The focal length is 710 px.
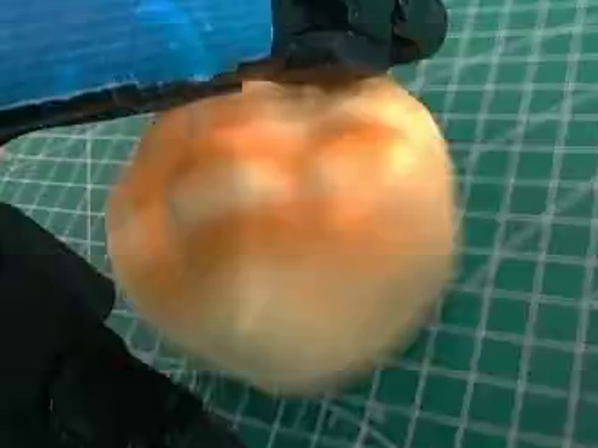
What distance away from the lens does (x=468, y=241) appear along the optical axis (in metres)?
0.162

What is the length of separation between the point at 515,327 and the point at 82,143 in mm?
150

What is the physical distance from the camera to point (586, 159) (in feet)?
0.532

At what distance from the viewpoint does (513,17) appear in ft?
0.634

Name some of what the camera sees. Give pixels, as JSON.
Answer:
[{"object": "round golden bun", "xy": [284, 233]}]

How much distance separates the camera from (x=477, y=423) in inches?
5.50

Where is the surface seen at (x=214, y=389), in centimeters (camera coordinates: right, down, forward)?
(-2.0, 3.8, 16.4)

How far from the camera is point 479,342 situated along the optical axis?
148 mm

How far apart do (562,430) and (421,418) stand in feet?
0.085

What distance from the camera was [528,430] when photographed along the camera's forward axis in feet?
0.445

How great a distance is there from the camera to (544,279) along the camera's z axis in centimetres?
15.0

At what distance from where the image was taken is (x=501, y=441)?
136 mm

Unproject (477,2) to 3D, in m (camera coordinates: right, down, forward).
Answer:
(0.050, -0.063, 0.201)
